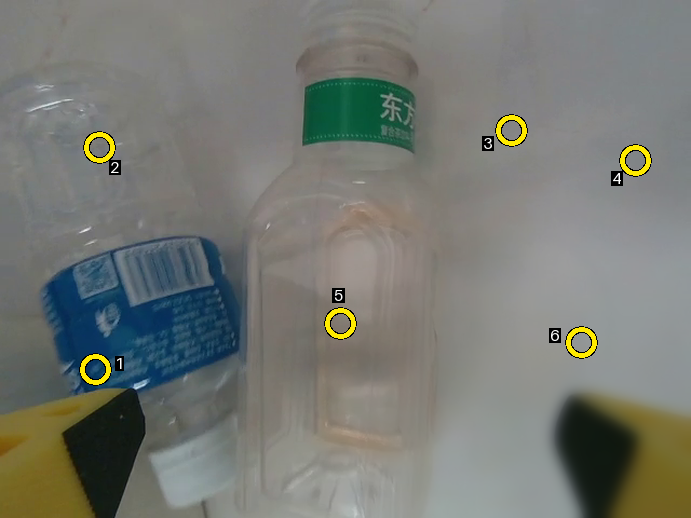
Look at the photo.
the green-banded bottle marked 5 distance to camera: 13.2 centimetres
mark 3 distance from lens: 15.5 centimetres
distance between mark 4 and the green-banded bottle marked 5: 11.4 centimetres
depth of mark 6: 14.8 centimetres
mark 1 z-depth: 13.2 centimetres
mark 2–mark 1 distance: 7.6 centimetres
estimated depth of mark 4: 14.3 centimetres
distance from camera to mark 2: 14.7 centimetres
